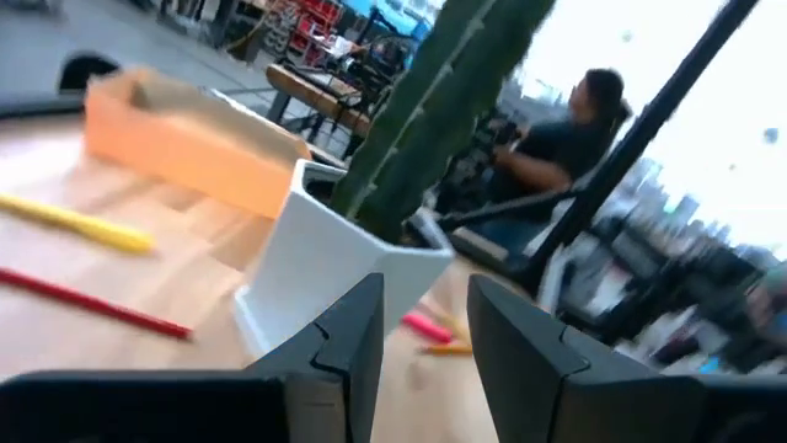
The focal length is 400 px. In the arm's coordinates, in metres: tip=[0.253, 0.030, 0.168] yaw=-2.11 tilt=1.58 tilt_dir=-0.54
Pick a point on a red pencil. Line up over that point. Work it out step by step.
Red pencil: pixel (47, 289)
Going straight down, the gripper lands: below the image
Gap right in the image ≈ -0.170 m
Gap up in the image ≈ 0.135 m
Image right, in the arm's axes = (cos(yaw), sin(yaw)) = (cos(-2.11), sin(-2.11)) = (-0.513, -0.858)
Image up, in the arm's axes = (-sin(yaw), cos(yaw)) = (0.858, -0.513)
Move = gap right × image right + gap up × image up = -0.170 × (-0.513, -0.858) + 0.135 × (0.858, -0.513) = (0.203, 0.077) m
New position = tip + move = (0.253, 0.030) + (0.203, 0.077) = (0.456, 0.107) m
Length of the move = √(0.203² + 0.077²) = 0.217 m
Lined up already (within 0.02 m)? 0.217 ≥ 0.02, so no
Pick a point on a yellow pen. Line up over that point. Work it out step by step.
Yellow pen: pixel (121, 238)
Going straight down, the gripper lands: below the image
Gap right in the image ≈ -0.174 m
Gap up in the image ≈ 0.214 m
Image right, in the arm's axes = (cos(yaw), sin(yaw)) = (cos(-2.11), sin(-2.11)) = (-0.513, -0.858)
Image up, in the arm's axes = (-sin(yaw), cos(yaw)) = (0.858, -0.513)
Move = gap right × image right + gap up × image up = -0.174 × (-0.513, -0.858) + 0.214 × (0.858, -0.513) = (0.273, 0.040) m
New position = tip + move = (0.253, 0.030) + (0.273, 0.040) = (0.526, 0.070) m
Length of the move = √(0.273² + 0.040²) = 0.276 m
Lined up already (within 0.02 m)? 0.276 ≥ 0.02, so no
